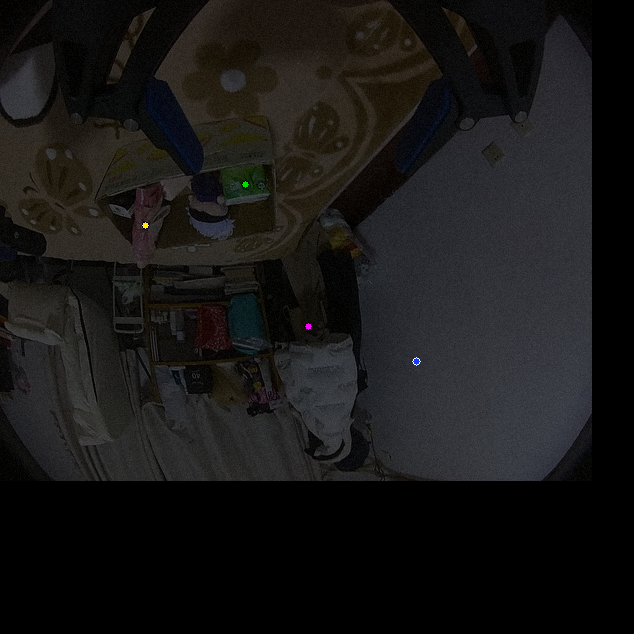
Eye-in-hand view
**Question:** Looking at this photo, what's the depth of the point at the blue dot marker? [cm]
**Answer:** ~97.6 cm.

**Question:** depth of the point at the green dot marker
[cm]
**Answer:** ~25.5 cm.

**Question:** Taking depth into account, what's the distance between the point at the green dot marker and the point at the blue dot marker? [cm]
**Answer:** ~122.6 cm.

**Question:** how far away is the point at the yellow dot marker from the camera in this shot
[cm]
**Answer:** ~26.0 cm.

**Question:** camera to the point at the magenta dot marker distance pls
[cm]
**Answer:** ~118.4 cm.

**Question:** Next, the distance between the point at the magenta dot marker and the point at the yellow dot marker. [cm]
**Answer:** ~108.2 cm.

